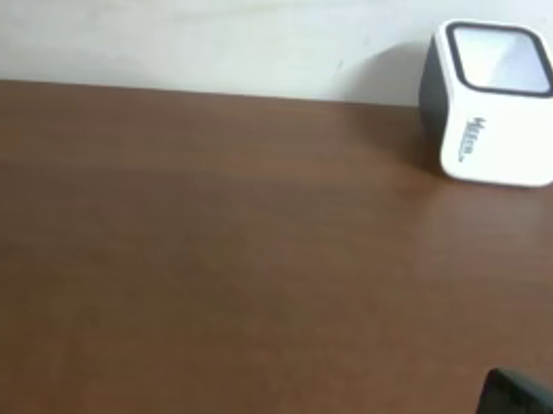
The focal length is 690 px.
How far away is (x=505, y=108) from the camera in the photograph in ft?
1.718

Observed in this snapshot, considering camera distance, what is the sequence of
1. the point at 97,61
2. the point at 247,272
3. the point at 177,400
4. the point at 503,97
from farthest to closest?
1. the point at 97,61
2. the point at 503,97
3. the point at 247,272
4. the point at 177,400

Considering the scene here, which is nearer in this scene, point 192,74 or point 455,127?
point 455,127

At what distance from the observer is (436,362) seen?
376mm

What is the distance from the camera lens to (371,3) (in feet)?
1.982

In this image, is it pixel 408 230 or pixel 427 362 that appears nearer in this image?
pixel 427 362

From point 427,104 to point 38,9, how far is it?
34.5cm

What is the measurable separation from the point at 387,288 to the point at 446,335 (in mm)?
42

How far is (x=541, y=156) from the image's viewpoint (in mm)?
541

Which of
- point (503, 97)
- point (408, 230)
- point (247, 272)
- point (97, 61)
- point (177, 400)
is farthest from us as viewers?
point (97, 61)

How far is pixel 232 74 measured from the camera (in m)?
0.625

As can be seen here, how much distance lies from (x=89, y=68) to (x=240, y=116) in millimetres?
148

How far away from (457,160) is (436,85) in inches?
2.69

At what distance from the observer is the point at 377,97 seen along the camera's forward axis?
65.6cm

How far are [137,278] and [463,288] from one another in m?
0.192

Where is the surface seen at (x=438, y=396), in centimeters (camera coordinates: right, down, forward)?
(7.6, 9.1, 35.5)

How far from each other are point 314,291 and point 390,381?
72 millimetres

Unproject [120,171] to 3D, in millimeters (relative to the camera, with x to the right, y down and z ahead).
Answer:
(-114, -26, 488)

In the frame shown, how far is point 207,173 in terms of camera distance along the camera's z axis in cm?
50.3

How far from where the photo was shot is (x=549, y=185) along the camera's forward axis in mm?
565

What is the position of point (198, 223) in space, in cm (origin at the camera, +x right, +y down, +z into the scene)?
(-5.2, 1.1, 44.6)

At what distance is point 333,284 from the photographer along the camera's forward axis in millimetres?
416
